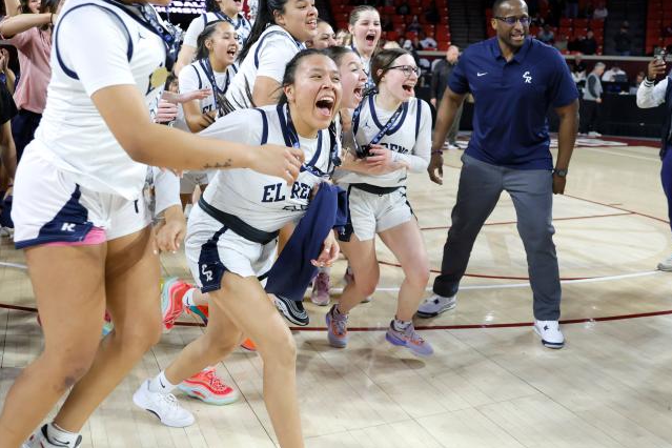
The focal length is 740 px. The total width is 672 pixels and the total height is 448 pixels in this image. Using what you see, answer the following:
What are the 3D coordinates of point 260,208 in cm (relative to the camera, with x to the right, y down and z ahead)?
(-28, -6, 274)

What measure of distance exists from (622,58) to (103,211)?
19710 mm

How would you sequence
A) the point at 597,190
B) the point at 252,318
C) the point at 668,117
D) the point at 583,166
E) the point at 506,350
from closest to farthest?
the point at 252,318 → the point at 506,350 → the point at 668,117 → the point at 597,190 → the point at 583,166

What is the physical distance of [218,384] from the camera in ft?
11.3

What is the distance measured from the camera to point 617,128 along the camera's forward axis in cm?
1705

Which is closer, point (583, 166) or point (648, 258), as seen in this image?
point (648, 258)

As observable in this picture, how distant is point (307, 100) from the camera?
2.73 meters

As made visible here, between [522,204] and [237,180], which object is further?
[522,204]

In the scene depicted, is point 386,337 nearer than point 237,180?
No

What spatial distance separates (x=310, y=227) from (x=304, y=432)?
1.05 meters

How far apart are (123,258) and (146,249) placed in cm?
8

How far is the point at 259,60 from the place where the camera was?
363 centimetres

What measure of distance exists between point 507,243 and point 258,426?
4.08 m

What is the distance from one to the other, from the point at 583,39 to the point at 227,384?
1877 centimetres

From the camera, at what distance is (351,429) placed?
3.18m

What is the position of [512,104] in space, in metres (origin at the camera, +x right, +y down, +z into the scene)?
(1.00, -0.68, 4.28)

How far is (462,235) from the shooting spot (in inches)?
180

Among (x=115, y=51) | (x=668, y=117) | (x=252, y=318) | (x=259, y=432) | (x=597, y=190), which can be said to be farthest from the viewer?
(x=597, y=190)

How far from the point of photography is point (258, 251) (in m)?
2.78

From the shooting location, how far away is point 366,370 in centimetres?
383

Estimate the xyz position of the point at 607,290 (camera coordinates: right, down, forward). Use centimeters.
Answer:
(193, 47, 540)

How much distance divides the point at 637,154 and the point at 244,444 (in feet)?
40.8

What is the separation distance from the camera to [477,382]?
3.74 meters
